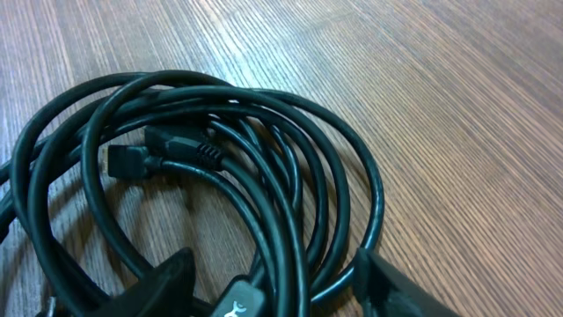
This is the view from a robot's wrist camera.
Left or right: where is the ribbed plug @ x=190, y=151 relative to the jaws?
Should be left.
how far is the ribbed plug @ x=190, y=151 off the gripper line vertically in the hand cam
About 24 millimetres up.
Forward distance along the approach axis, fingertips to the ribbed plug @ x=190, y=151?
Looks like 37 millimetres.
